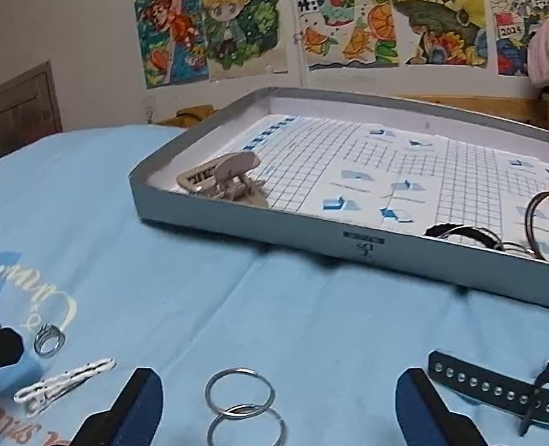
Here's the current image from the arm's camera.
Operator: The spot at column 2, row 331 and the tray seen at column 378, row 258: how much farther off is the second one? Roughly is fine. Tell me briefly.
Robot: Roughly 7 cm farther from the camera.
Operator: Calculate the distance from the clip seen at column 223, row 182 to the tray seen at column 378, row 258. Roughly is fine. Tell me briefly.
Robot: About 12 cm apart.
Operator: What is the depth value of the spot at column 69, row 7? Roughly is fine. Tell me briefly.
Robot: About 128 cm.
Operator: How far from the camera would you say the clip seen at column 223, row 182 is? Roughly is fine. Tell me briefly.
Robot: The camera is 28 cm from the clip seen at column 223, row 182.
Operator: Find which of the spot at column 280, row 93 and the spot at column 486, row 253 lies farther from the camera. Tell me briefly.
Robot: The farther one is the spot at column 280, row 93.
Operator: How far back from the lens is the spot at column 294, row 420? Roughly is fine. Tell me briefly.
Robot: Looks like 14 cm.
Operator: Between the spot at column 509, row 203 and the spot at column 486, row 253, how far is it? Roughly is fine. Tell me briefly.
Robot: It comes to 12 cm.
